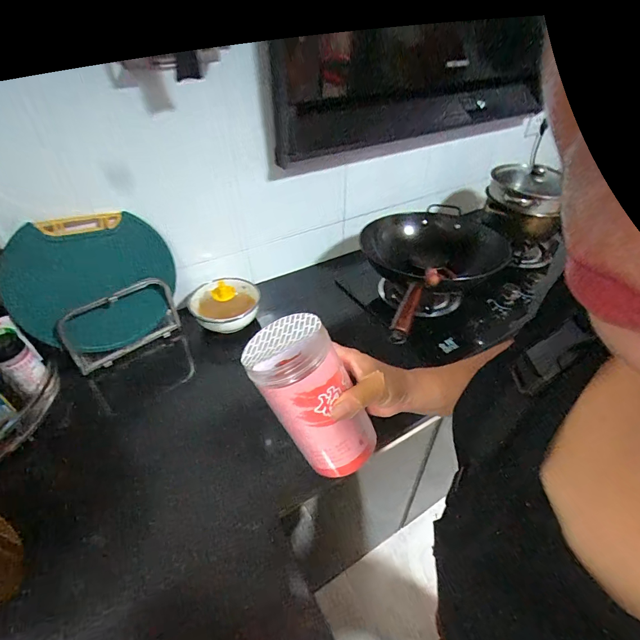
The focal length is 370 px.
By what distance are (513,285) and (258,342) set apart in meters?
0.833

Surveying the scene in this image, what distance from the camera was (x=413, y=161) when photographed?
112.4 centimetres

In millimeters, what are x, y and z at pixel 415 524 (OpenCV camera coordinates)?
(307, 657, 1183)

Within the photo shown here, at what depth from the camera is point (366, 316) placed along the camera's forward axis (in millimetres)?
1117

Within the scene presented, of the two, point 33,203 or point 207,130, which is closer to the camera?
point 207,130

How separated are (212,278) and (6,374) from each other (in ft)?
1.427

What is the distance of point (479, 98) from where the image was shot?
102.0 centimetres

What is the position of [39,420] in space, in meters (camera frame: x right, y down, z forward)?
(-0.515, 0.185, 0.676)

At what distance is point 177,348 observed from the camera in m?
0.869

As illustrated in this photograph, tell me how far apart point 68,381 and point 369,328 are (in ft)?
2.481

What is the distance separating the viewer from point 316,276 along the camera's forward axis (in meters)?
1.097

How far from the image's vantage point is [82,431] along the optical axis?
737 mm

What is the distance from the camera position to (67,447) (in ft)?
2.308

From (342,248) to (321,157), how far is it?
34.9 cm

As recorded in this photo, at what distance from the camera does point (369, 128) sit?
826 mm

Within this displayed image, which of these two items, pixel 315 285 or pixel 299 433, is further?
pixel 315 285

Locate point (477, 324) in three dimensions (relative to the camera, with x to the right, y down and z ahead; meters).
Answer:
(0.407, 0.012, 0.952)

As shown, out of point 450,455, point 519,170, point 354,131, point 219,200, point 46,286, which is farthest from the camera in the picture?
point 450,455

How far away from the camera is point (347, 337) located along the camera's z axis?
1115mm

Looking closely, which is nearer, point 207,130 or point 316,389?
point 316,389

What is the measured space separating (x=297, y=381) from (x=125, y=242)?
1.897ft

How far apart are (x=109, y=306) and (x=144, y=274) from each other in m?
0.101

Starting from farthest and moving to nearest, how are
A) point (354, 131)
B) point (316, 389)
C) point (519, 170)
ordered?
1. point (519, 170)
2. point (354, 131)
3. point (316, 389)
